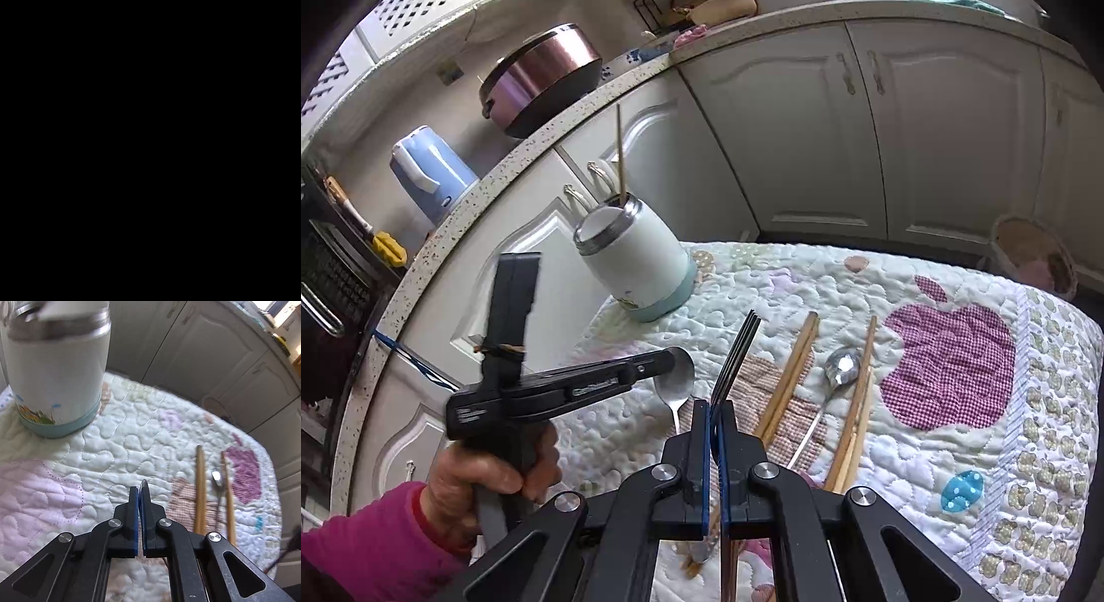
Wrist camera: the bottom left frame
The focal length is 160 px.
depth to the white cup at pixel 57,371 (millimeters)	87
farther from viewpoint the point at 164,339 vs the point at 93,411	point at 164,339
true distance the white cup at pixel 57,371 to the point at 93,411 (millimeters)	82
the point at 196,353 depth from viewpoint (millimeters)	641
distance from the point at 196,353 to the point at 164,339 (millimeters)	166
